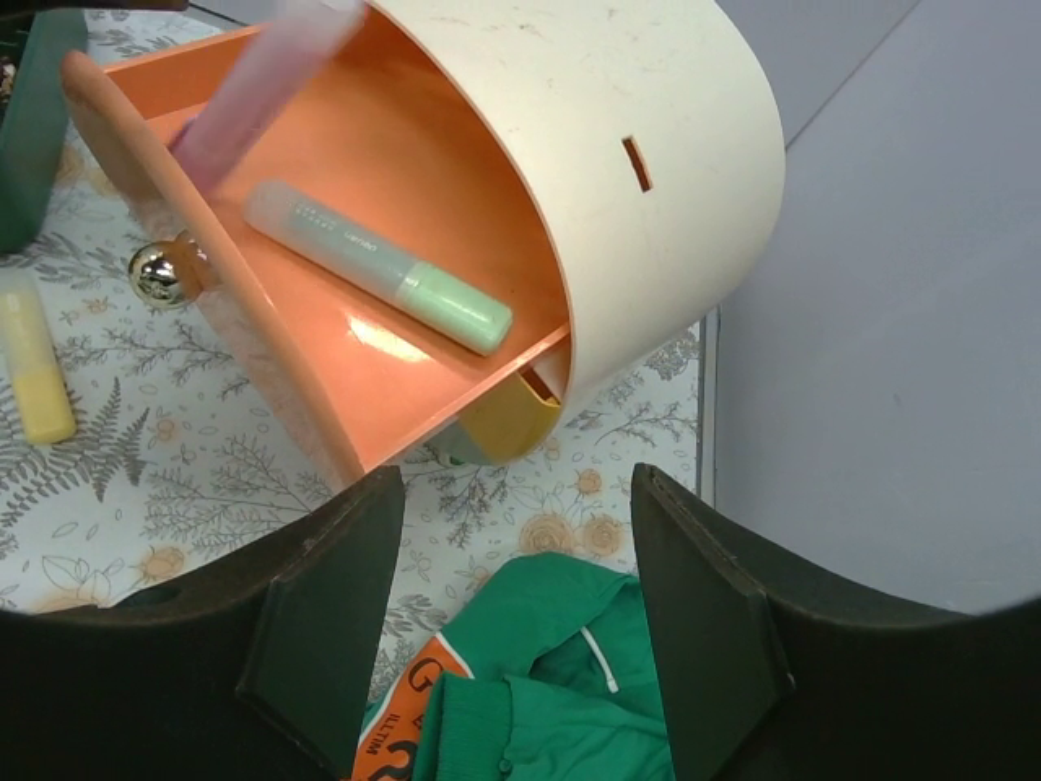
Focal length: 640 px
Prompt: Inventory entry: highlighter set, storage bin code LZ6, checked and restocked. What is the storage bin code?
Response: The storage bin code is LZ6.

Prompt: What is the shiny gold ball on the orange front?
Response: A drawer knob.

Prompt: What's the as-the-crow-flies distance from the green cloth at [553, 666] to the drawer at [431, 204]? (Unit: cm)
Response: about 25.0 centimetres

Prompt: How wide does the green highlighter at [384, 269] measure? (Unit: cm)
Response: about 2.2 centimetres

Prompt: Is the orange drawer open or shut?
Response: The orange drawer is open.

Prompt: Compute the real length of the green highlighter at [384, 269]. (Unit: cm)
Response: about 11.8 centimetres

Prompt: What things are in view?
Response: Orange drawer in a white housing, highlighters, green garment, floral-patterned cloth, black gripper fingers.

